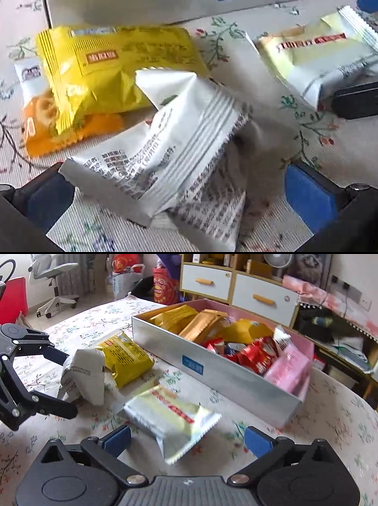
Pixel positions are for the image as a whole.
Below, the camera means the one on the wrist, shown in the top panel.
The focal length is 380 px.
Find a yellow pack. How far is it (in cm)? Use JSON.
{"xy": [109, 70], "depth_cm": 17.1}
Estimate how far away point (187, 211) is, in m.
0.134
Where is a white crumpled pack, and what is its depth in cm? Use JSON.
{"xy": [171, 161], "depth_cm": 13.2}
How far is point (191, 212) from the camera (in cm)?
13.4
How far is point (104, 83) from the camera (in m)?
0.168
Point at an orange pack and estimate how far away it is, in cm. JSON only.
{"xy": [43, 134], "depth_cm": 17.3}
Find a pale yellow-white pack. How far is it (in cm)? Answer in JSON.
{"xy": [327, 55], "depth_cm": 20.0}
